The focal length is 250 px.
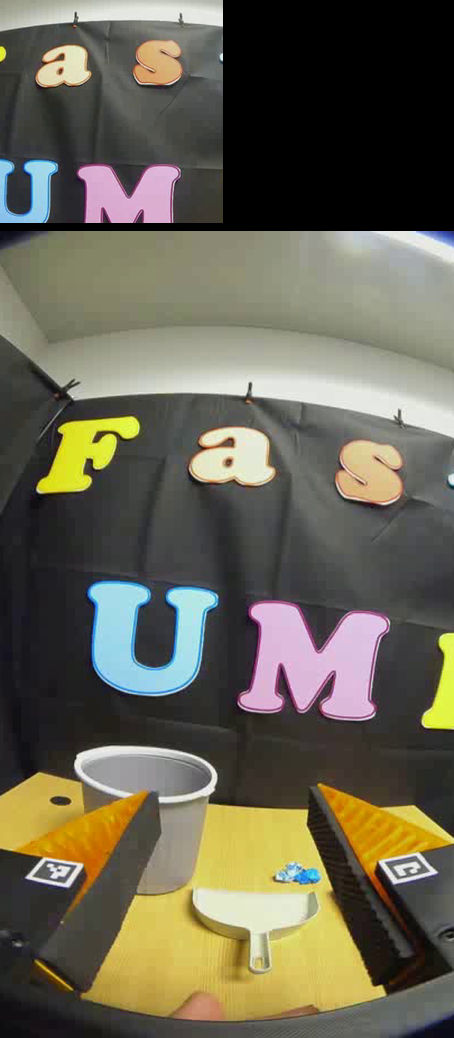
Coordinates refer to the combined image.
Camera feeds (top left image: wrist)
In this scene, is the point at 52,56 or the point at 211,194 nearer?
the point at 211,194

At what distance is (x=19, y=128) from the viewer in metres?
0.917

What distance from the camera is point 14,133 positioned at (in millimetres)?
909

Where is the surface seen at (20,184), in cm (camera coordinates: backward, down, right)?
(-81.7, 29.0, -33.6)

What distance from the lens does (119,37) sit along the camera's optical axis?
109.7 cm

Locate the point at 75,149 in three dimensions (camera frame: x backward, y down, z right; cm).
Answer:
(-86.2, 15.0, -12.7)

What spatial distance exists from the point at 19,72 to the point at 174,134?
720 millimetres

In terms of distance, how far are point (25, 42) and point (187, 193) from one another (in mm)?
1043

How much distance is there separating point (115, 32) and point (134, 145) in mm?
626

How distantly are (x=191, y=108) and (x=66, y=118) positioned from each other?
47.2 cm

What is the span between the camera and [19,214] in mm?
771

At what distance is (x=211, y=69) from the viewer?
0.977 meters

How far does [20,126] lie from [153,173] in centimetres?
54.5

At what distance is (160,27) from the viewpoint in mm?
1108

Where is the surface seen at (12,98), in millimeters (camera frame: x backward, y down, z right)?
(-982, -76, -412)

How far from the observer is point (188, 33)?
1.079m

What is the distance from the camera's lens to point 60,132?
89.4cm

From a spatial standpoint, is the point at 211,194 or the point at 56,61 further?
the point at 56,61

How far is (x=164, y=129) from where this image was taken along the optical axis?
0.873m

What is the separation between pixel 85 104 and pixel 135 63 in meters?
0.292
